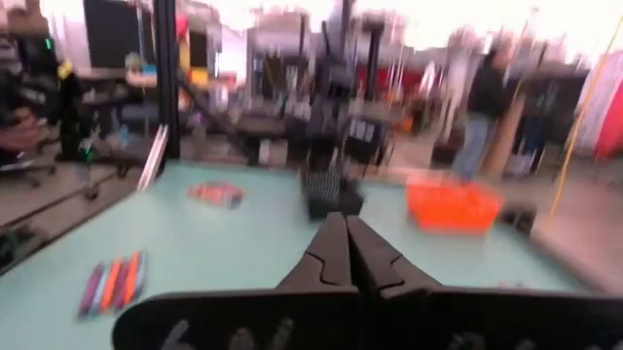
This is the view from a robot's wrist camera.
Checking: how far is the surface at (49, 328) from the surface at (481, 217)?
631 mm
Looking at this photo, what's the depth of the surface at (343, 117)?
564 mm
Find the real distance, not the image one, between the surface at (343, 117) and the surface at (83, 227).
453 mm
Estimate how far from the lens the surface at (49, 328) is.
301 mm
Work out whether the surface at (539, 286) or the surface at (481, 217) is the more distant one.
the surface at (481, 217)
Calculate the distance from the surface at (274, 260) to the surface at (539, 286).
381 mm
